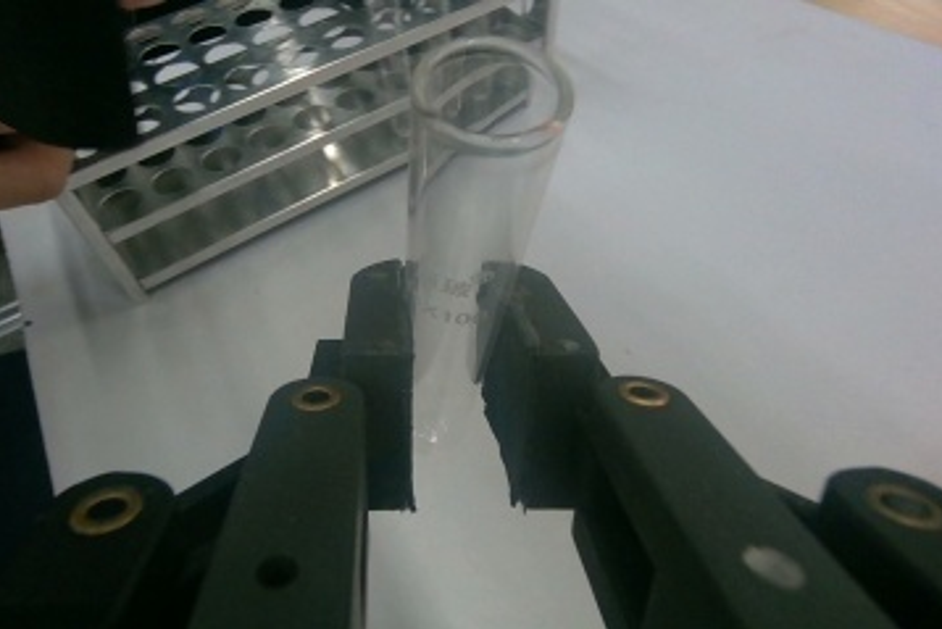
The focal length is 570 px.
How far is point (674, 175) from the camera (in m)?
0.280
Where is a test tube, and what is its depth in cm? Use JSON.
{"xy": [493, 85], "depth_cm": 6.9}
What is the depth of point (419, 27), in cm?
24.9
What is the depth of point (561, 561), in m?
0.178
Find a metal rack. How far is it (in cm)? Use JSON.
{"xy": [272, 77], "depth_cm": 23.8}
